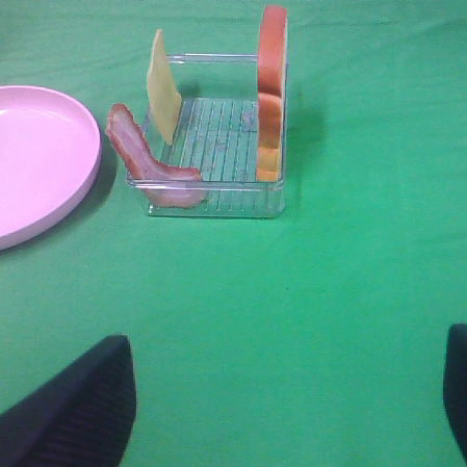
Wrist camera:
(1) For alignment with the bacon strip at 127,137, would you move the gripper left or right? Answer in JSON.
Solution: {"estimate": "left"}
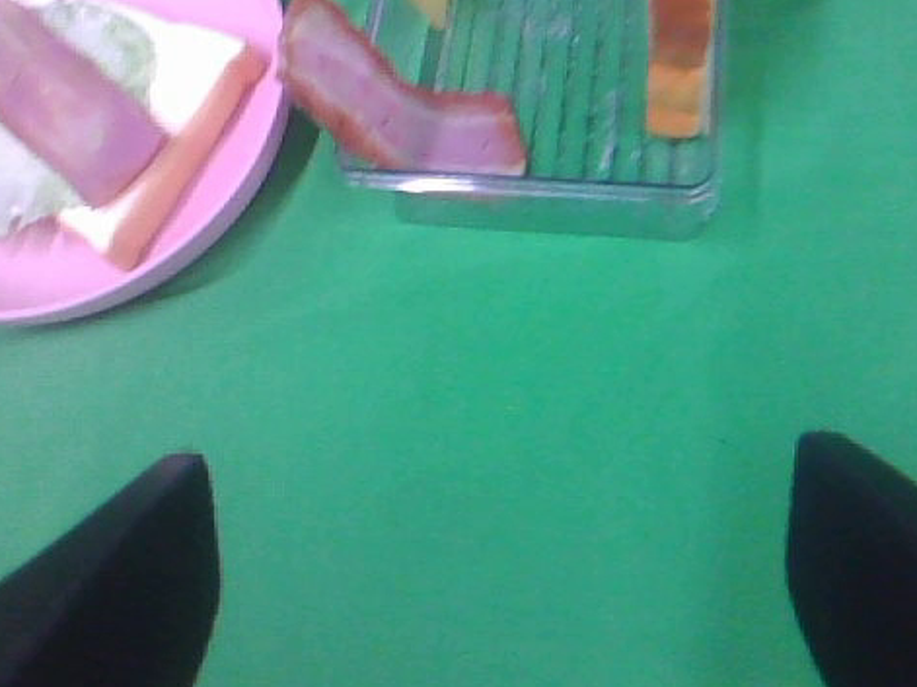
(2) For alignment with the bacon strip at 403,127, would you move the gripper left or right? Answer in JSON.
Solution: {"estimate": "left"}
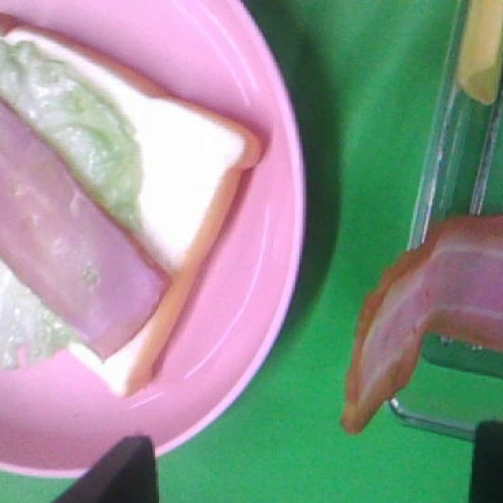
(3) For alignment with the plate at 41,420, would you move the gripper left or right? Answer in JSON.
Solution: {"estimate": "left"}
